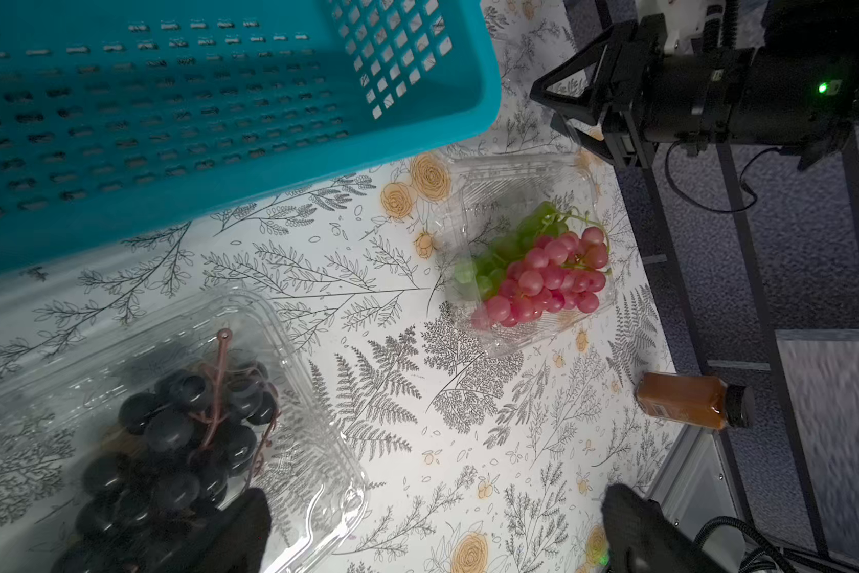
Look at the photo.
[request] From the wrist cam's point of view, where is the teal basket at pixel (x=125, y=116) relative to the gripper's aim, horizontally and vertically?
[reply] left by 16.4 cm and up by 8.9 cm
[request] How far does the hand have to reach forward to get level with the teal basket?
[reply] 14.6 cm
[request] Does the lid at pixel (x=738, y=401) lie left or right of the jaws?
[reply] right
[request] From where this photo was taken, how far away is the lid at pixel (x=738, y=401)?
[reply] 36.1 cm
[request] left or right of the gripper, the small bottle?
[reply] right
[request] After going 40 cm forward, am I still short of the small bottle? (Y/N)
[reply] N
